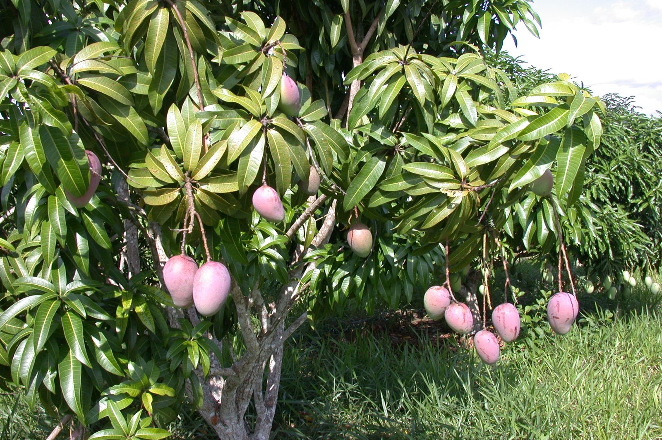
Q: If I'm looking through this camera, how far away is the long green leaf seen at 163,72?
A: 1.74 metres
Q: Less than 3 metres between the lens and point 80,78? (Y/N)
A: Y
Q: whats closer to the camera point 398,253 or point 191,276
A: point 191,276
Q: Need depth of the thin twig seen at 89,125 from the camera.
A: 1.69 metres
